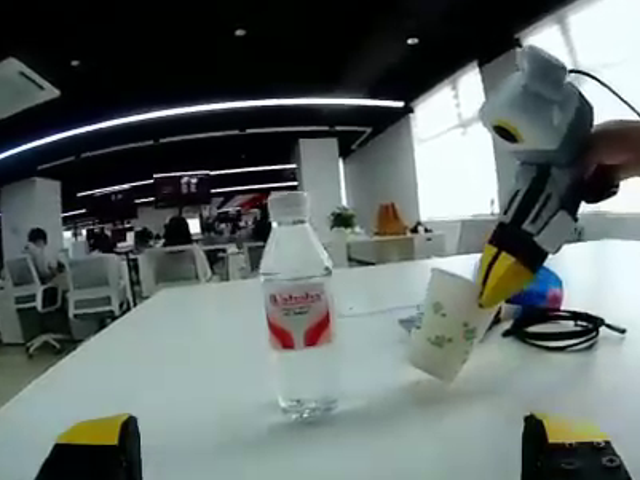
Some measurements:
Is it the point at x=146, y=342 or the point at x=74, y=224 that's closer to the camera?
Closer: the point at x=146, y=342
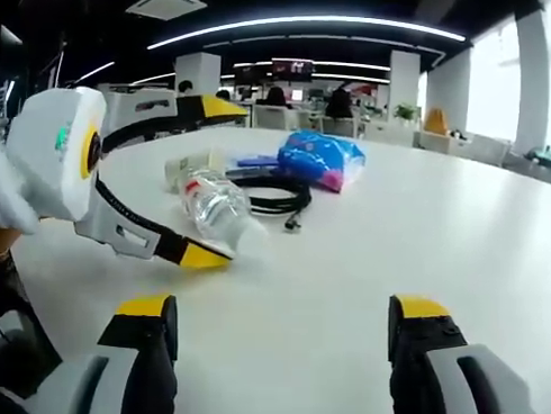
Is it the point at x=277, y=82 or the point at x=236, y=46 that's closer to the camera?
Closer: the point at x=277, y=82
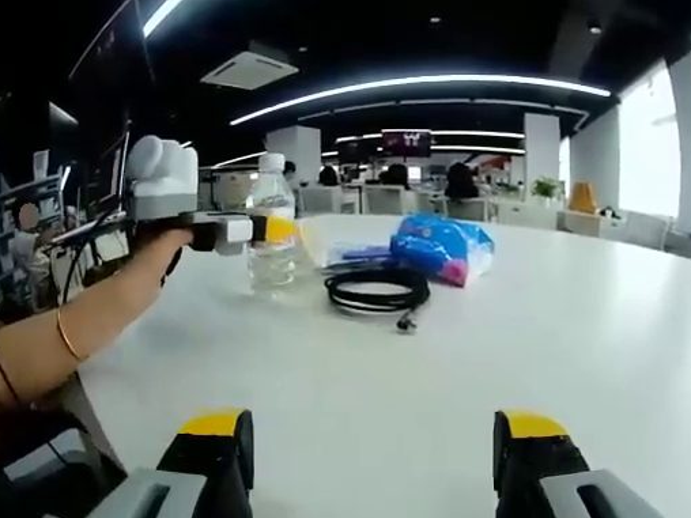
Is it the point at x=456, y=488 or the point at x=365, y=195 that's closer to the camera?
Closer: the point at x=456, y=488
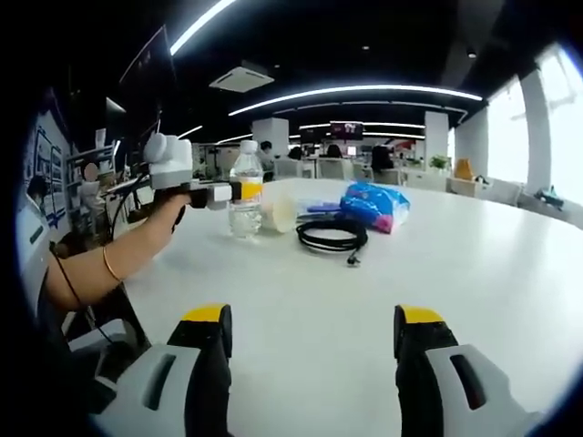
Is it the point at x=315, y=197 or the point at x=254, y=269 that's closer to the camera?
Closer: the point at x=254, y=269
